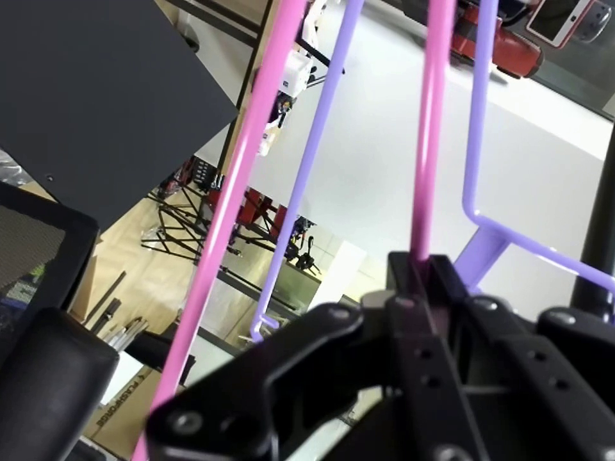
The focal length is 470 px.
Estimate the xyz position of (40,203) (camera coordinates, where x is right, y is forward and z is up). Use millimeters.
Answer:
(-409, 748, 41)

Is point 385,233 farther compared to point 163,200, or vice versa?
point 163,200

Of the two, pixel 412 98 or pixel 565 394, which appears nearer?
pixel 565 394

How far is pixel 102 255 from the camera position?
308.4 cm

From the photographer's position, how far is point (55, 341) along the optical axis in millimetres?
673

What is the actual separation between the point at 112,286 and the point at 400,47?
2.459m

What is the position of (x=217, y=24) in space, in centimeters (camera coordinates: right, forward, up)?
(-35.8, 191.6, 82.9)

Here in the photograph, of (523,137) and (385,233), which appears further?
(385,233)

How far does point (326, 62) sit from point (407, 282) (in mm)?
1953

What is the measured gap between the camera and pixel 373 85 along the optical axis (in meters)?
2.236

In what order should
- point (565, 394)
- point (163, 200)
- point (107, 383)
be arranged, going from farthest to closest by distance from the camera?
point (163, 200) > point (107, 383) > point (565, 394)

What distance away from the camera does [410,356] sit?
0.312ft

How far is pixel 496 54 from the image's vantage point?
219.4 cm

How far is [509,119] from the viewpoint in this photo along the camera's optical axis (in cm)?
205.2

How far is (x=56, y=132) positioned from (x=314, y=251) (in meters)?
3.005

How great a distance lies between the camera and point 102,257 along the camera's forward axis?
10.102ft

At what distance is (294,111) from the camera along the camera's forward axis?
7.816 feet

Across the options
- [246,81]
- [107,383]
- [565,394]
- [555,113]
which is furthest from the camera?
[555,113]

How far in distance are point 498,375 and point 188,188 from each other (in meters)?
3.417

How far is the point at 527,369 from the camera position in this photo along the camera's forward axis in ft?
0.298

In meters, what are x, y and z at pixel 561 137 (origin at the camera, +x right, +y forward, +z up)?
(1.120, 2.009, 0.409)

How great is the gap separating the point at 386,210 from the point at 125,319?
240.7cm

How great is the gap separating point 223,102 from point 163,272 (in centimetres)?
306.1
